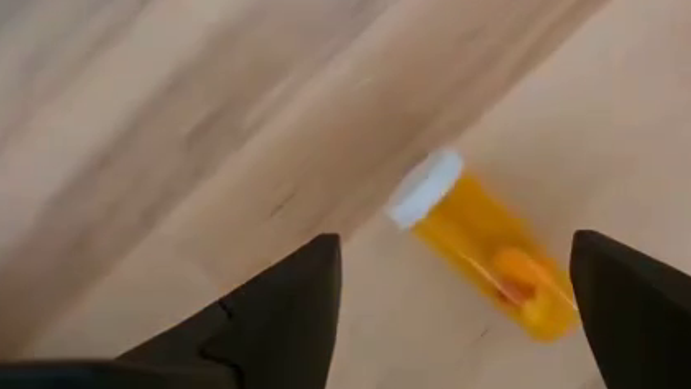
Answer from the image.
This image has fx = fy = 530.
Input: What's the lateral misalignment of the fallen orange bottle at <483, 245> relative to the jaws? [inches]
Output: Right: 0.5 in.
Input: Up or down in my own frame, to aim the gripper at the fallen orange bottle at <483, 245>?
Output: Down.
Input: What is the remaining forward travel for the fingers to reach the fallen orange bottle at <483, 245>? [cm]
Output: About 4.8 cm.
